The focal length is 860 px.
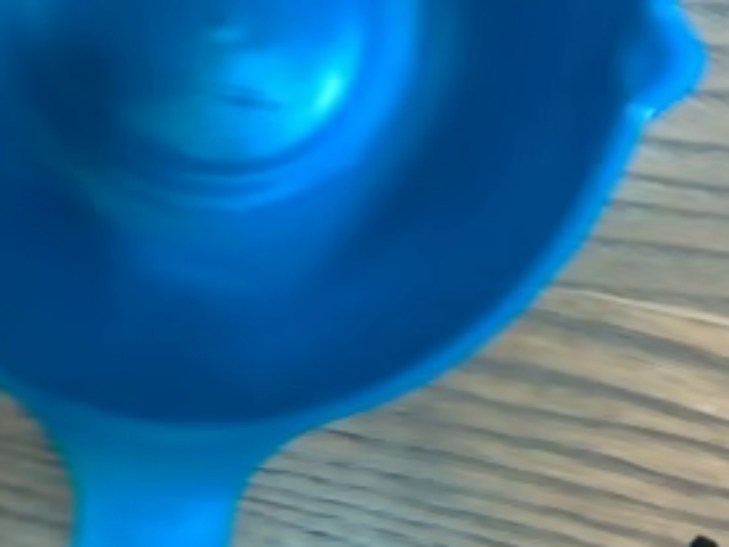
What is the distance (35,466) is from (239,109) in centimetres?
7.0

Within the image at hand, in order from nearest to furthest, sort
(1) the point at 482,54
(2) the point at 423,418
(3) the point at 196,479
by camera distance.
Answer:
(3) the point at 196,479 → (1) the point at 482,54 → (2) the point at 423,418

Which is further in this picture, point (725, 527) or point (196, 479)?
point (725, 527)

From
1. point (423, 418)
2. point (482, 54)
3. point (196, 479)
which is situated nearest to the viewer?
point (196, 479)

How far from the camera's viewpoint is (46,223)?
11.6 cm

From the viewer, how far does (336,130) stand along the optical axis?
0.428 ft

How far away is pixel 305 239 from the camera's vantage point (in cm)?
13.0

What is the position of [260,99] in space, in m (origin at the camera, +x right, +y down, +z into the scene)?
(-0.016, -0.026, 0.128)

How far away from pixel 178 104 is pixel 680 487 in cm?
10.6

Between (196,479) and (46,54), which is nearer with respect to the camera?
(196,479)

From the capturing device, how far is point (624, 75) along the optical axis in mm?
86

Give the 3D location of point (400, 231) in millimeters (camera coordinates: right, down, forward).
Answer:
(4, -6, 118)

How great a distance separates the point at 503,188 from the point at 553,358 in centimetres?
5.1

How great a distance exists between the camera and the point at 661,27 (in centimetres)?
8.4

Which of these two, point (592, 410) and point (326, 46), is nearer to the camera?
point (326, 46)

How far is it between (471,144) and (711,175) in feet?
0.155

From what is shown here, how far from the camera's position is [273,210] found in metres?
0.132

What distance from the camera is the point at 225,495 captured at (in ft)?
0.305

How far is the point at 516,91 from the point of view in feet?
0.347

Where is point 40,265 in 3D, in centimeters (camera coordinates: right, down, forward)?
(-4.2, -0.1, 10.7)

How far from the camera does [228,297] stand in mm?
126

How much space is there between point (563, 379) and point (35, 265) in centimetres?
8.7
